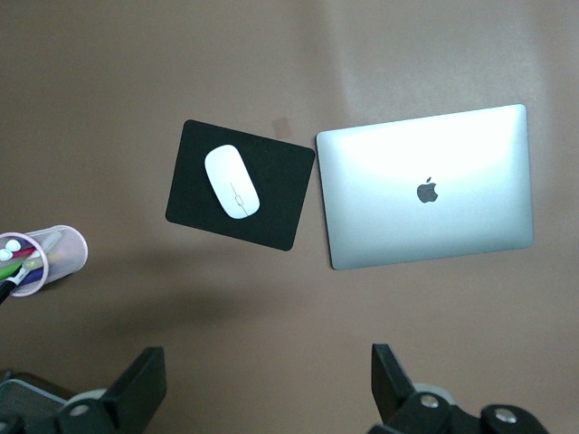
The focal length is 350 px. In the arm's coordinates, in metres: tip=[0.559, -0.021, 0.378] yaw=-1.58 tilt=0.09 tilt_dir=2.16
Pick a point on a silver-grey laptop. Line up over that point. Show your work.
Silver-grey laptop: pixel (432, 187)
Going straight down, the gripper lands at: (303, 227)
Error right in the image ≈ 0.192 m
Error up in the image ≈ 0.059 m
Image right, in the arm's axes = (cos(yaw), sin(yaw)) = (cos(-1.58), sin(-1.58)) = (-0.009, -1.000)
Image up, in the arm's axes = (-sin(yaw), cos(yaw)) = (1.000, -0.009)
Move = error right × image right + error up × image up = 0.192 × (-0.009, -1.000) + 0.059 × (1.000, -0.009) = (0.057, -0.193) m
Goal = tip + move = (0.559, -0.021) + (0.057, -0.193) = (0.616, -0.214) m
Distance to move = √(0.057² + (-0.193)²) = 0.201 m
Lined up to begin with (within 0.02 m)? 0.201 ≥ 0.02, so no
